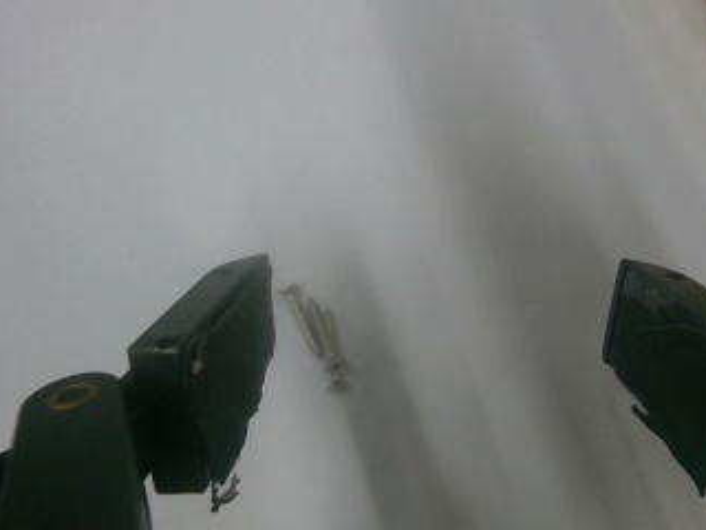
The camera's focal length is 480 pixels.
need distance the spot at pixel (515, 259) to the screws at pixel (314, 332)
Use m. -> It comes to 0.069 meters.
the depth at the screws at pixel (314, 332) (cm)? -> 15.1 centimeters from the camera.
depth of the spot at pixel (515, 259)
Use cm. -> Looks like 15.5 centimeters.
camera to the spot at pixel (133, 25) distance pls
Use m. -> Roughly 0.173 meters from the viewpoint.
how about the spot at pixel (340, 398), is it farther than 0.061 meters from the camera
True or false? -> true
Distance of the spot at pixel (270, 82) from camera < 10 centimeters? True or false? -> false
